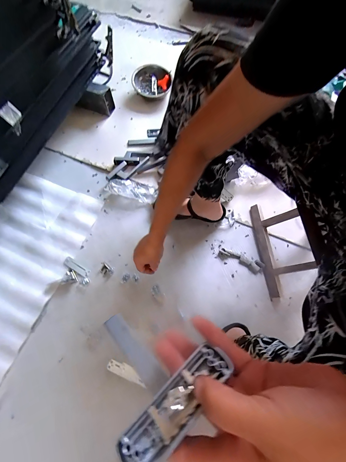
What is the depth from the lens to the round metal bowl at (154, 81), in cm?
100.2
